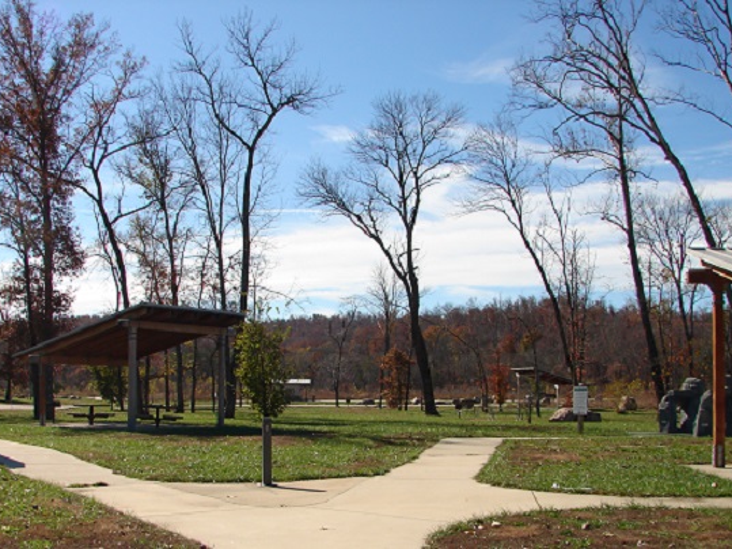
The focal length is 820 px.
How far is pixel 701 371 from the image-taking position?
3808 centimetres

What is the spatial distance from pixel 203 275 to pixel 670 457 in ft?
113

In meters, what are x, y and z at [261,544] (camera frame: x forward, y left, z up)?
(7.38, 0.94, -2.43)

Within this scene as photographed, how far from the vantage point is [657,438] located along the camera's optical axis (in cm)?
1882

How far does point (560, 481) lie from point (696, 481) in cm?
178

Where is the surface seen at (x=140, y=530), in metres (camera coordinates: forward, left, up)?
(7.65, 2.11, -2.40)

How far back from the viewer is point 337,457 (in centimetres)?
1433

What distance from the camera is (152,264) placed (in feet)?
148

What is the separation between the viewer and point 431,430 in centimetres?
2250

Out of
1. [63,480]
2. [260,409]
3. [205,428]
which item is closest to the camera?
[63,480]

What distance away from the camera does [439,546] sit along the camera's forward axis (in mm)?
7211

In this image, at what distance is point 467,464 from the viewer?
13869mm

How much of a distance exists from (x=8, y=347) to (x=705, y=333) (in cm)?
5256

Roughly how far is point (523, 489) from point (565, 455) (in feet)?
13.9

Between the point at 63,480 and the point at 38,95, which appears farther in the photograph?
the point at 38,95

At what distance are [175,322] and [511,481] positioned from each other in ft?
47.9

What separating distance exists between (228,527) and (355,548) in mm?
1512

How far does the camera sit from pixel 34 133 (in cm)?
3365

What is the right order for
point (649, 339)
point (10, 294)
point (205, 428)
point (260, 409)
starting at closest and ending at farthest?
point (260, 409), point (205, 428), point (649, 339), point (10, 294)

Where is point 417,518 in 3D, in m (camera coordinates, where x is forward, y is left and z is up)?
(8.74, -0.55, -2.61)

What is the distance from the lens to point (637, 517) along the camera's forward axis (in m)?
8.39

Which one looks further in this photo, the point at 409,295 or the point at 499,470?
the point at 409,295

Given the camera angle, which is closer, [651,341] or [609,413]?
[651,341]
